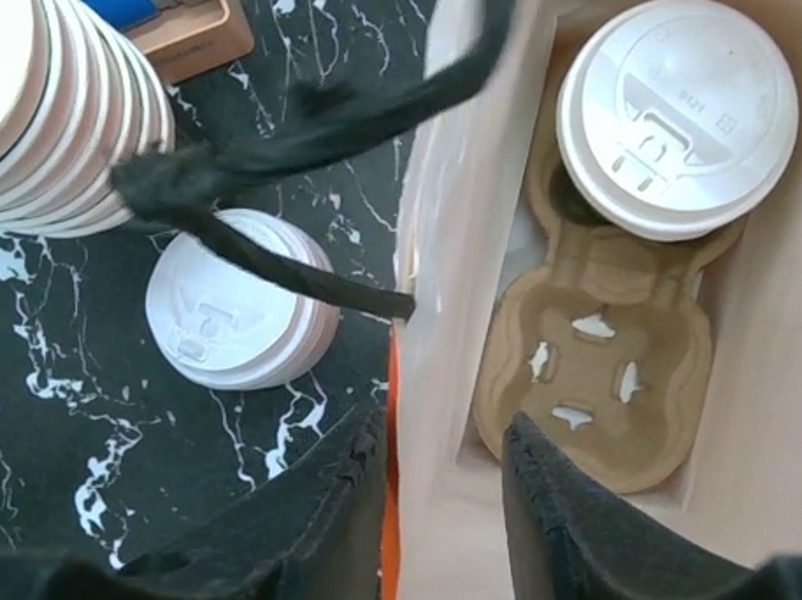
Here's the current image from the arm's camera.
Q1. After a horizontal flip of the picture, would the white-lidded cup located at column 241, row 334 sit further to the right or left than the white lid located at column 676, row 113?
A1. Right.

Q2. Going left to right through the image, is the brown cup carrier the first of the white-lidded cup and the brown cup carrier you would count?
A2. No.

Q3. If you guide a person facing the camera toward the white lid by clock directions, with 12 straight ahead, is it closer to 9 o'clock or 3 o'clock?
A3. 9 o'clock.

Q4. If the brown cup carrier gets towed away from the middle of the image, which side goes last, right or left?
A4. Left.

